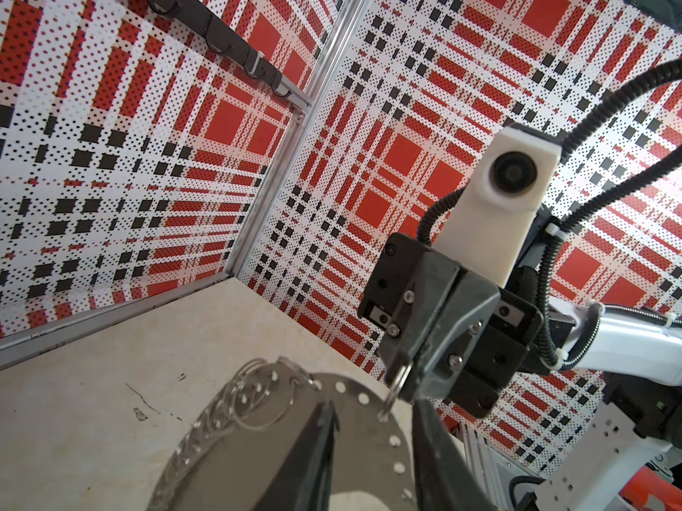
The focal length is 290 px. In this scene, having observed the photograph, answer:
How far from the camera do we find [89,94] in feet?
1.192

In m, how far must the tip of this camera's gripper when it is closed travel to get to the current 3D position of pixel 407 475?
0.036

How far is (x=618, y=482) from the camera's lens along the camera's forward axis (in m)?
0.330

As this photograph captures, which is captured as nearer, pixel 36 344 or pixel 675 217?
pixel 36 344

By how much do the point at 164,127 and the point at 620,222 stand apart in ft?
2.910

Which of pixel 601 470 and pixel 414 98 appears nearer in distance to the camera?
pixel 601 470

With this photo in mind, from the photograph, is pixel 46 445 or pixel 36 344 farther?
pixel 36 344

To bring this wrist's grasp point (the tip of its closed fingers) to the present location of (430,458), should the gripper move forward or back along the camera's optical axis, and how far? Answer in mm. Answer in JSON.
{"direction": "back", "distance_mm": 26}

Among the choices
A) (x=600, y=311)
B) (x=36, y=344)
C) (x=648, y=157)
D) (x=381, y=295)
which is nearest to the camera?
(x=381, y=295)

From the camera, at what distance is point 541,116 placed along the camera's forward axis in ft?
1.894

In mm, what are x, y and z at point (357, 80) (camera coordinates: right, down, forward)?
(44, -389, 679)

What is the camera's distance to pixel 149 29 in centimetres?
36.6

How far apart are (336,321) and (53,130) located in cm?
61.8

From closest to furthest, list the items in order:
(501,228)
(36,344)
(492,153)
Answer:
1. (492,153)
2. (501,228)
3. (36,344)

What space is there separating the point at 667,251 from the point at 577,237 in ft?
0.601

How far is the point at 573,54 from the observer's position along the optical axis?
0.543 metres

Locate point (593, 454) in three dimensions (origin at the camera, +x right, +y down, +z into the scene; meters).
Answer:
(0.336, 0.248, 0.349)

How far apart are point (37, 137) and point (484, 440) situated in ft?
3.220

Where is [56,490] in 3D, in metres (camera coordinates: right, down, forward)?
(-0.283, 0.220, 0.327)

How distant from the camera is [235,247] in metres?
0.809

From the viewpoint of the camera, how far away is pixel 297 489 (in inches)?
2.49

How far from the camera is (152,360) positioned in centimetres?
49.1

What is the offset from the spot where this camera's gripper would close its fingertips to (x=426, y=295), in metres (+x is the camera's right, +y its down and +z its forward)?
(0.029, -0.033, 0.035)

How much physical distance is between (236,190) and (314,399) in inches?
25.46

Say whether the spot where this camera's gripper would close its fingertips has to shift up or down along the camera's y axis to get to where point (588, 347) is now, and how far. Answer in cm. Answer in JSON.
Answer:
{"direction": "down", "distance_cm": 3.4}

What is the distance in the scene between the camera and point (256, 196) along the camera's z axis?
773 millimetres

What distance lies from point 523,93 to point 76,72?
0.732 metres
